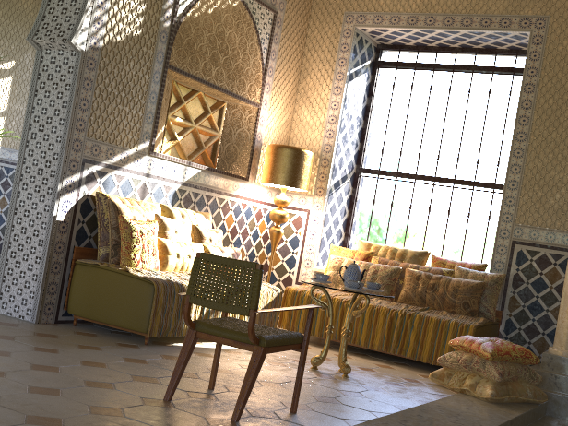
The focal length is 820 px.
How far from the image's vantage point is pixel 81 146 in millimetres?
9437

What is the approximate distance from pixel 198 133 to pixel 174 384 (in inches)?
233

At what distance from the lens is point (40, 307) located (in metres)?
9.15

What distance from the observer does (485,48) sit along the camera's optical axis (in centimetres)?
1316

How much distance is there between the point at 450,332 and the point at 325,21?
574 cm

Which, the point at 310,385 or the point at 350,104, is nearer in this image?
the point at 310,385

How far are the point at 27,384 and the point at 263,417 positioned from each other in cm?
183

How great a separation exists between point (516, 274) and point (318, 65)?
15.4 feet

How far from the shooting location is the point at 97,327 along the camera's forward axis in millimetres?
9650

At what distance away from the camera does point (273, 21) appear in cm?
1268

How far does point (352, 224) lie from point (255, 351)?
7.88 m

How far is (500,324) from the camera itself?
456 inches

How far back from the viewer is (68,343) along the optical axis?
27.2ft

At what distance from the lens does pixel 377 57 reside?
14052mm

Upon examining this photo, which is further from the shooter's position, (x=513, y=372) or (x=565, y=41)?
(x=565, y=41)

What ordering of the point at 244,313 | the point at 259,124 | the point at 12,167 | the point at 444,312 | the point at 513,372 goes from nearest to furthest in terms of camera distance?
the point at 244,313 → the point at 513,372 → the point at 444,312 → the point at 259,124 → the point at 12,167

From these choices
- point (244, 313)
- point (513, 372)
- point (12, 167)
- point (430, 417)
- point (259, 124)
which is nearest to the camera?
point (244, 313)

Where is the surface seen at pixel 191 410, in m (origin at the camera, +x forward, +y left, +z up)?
(6.24, 0.71, -1.52)

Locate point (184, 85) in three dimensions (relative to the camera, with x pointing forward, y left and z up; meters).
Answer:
(11.40, 1.38, 1.77)

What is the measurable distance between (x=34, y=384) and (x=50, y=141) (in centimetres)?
383

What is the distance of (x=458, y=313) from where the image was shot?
36.6 ft

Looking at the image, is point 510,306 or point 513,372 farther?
point 510,306

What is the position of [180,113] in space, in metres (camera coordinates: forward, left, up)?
(11.47, 1.45, 1.38)
